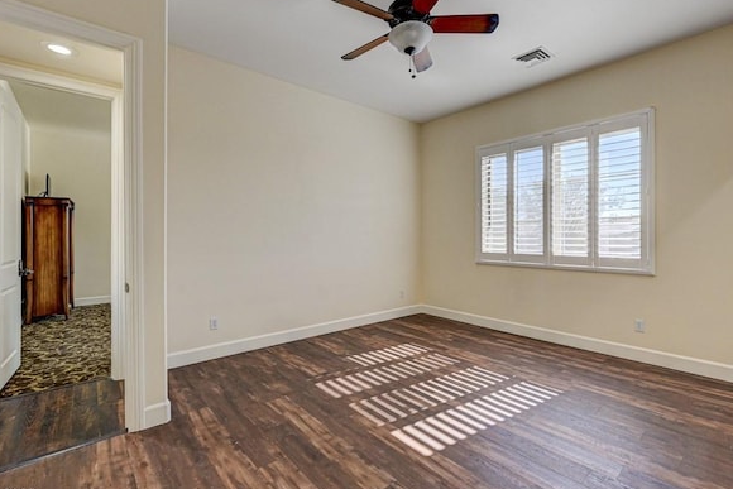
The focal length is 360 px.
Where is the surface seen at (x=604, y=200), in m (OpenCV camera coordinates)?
(2.50, -0.47, 3.76)

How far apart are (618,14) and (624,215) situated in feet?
6.01

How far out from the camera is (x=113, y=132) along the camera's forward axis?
10.1 ft

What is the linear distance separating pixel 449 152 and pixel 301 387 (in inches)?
154

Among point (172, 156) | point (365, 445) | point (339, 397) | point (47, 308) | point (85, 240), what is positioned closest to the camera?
point (365, 445)

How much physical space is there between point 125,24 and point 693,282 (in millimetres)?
4906

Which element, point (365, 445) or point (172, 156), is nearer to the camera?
point (365, 445)

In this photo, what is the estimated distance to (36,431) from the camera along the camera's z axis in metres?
2.34

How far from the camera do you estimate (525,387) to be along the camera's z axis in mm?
3035

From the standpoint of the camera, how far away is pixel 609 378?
3193 mm

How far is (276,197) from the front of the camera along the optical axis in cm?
415

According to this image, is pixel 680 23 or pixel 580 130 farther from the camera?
pixel 580 130

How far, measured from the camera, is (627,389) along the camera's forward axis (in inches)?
116

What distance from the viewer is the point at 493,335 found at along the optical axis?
4.55 metres

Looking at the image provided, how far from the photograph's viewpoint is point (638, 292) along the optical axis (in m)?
3.59

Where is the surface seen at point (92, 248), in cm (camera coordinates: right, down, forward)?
(-504, 6, 670)

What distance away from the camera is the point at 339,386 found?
3.07m

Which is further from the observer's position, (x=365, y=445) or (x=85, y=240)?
(x=85, y=240)

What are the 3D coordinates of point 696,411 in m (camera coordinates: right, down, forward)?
(2.37, 1.19, 2.59)

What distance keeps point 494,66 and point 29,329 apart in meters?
6.58

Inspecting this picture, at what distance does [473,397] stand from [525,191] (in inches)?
108

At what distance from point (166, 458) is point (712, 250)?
4.48 metres

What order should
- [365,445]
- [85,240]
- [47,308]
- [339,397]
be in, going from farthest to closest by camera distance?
[85,240] > [47,308] > [339,397] > [365,445]
